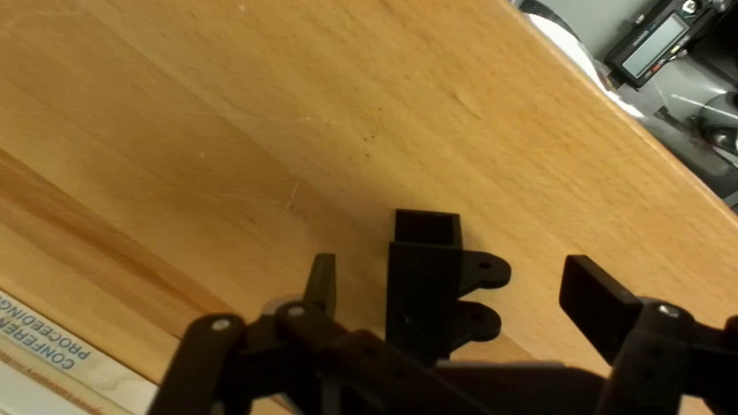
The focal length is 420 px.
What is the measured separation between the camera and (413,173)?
0.196 meters

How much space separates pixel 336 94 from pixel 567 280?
120mm

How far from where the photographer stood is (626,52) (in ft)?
0.918

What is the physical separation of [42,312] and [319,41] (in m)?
0.248

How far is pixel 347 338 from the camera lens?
0.316ft

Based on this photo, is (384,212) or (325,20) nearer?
(325,20)

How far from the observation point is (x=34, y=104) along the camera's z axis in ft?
0.688

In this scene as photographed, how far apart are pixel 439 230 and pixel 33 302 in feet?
0.849

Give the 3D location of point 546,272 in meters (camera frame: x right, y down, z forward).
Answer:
(0.087, 0.031, 0.208)

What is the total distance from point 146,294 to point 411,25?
0.694 feet

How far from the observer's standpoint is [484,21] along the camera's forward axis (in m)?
0.165

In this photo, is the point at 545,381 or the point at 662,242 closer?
the point at 545,381

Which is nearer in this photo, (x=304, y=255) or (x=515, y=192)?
(x=515, y=192)

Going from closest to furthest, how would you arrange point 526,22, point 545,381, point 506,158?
point 545,381 → point 526,22 → point 506,158

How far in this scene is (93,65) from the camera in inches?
7.72

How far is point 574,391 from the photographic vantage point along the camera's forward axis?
3.48 inches

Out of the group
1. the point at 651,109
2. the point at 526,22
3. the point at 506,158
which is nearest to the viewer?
the point at 526,22

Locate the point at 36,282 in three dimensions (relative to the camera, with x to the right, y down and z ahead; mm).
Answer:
(-204, 45, 259)

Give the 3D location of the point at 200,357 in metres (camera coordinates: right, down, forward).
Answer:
(-0.038, 0.033, 0.095)

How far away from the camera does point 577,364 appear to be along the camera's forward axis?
0.229 meters

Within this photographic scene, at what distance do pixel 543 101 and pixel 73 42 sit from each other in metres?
0.210

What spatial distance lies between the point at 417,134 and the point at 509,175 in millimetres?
46

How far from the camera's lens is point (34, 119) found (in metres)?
0.213
